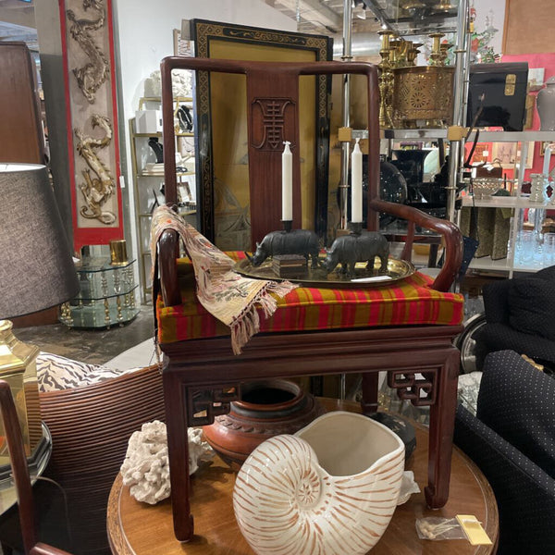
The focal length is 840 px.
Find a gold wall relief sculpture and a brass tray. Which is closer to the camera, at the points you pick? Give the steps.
Gold wall relief sculpture: pixel (101, 171), depth ≈ 448.0 cm
Brass tray: pixel (335, 276), depth ≈ 160.7 cm
Comparison: 160.7 < 448.0
Answer: brass tray
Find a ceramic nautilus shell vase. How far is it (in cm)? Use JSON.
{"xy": [320, 487], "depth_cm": 145.9}
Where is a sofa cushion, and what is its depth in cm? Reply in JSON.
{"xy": [317, 308], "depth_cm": 149.0}
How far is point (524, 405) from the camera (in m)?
1.765
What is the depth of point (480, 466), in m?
1.801
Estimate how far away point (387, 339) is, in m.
1.543
